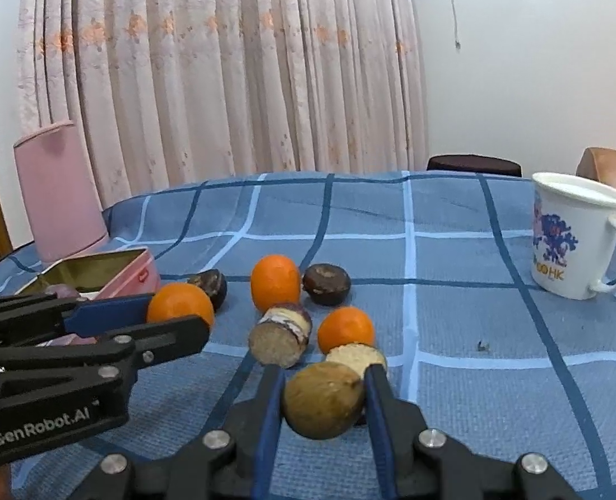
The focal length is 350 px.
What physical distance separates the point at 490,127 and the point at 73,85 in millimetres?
2480

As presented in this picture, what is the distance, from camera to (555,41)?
1.533 metres

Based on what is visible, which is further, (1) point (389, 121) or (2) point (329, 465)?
(1) point (389, 121)

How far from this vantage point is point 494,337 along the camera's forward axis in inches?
8.12

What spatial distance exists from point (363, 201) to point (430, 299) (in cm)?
20.4

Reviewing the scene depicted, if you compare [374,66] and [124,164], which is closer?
[124,164]

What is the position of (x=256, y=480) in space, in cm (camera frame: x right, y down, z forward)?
(-1.2, 5.0, 6.2)

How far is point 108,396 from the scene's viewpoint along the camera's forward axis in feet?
0.267

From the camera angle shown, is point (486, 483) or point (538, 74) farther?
point (538, 74)

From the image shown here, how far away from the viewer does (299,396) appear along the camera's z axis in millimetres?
100

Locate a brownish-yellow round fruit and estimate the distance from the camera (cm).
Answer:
(323, 400), 9.8 cm

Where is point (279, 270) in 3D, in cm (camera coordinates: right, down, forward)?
(-2.1, 1.5, 25.0)

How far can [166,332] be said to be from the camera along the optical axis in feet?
0.443

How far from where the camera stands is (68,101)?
2.814ft

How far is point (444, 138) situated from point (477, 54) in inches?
28.77

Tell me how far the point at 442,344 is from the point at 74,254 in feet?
1.763

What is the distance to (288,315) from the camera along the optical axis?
208 mm

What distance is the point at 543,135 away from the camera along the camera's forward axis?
6.190ft
